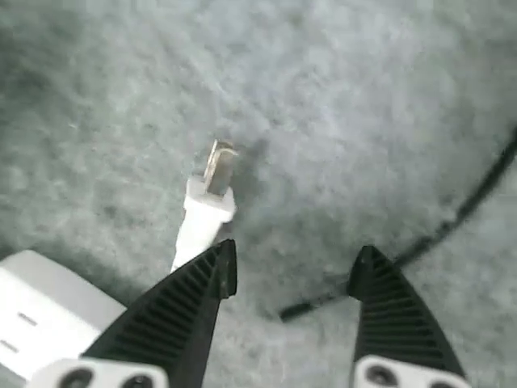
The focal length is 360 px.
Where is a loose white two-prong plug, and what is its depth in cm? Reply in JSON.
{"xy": [209, 203], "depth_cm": 11.6}
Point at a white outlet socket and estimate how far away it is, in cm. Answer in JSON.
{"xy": [35, 311], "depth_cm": 11.3}
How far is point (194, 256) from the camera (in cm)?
12.8
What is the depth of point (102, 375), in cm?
7.1
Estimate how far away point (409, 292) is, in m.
0.101
